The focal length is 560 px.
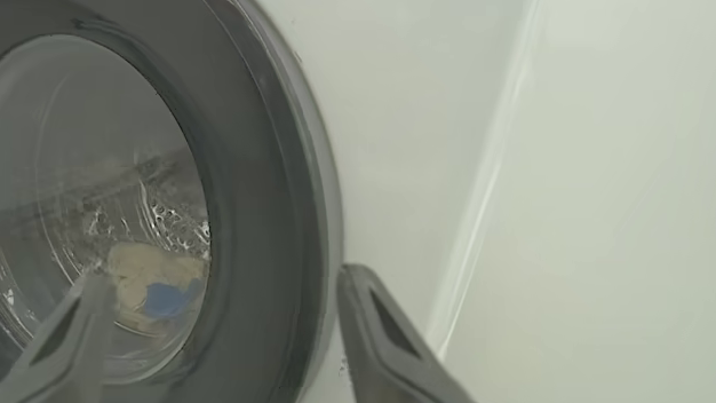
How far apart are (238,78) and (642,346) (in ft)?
2.956

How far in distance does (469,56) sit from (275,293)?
169mm

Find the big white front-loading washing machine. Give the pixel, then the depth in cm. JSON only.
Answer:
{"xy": [412, 87], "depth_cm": 32.9}

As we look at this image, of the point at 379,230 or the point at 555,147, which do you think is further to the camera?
the point at 555,147

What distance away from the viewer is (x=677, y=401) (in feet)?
3.275

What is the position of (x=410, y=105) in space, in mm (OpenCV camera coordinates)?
(27, -54, 333)

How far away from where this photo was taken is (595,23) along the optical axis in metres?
0.878

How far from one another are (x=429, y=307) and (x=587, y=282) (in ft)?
2.310

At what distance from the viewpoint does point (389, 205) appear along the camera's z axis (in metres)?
0.352

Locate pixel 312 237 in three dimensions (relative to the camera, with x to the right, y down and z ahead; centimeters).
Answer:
(-2.6, 2.0, 32.6)

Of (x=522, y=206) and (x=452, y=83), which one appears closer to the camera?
(x=452, y=83)

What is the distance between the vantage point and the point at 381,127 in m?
0.341

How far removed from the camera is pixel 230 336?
1.173 ft

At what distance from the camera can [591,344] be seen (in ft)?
3.315

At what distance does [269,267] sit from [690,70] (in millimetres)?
763

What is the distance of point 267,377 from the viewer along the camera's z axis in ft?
1.165

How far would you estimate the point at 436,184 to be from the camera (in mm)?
343
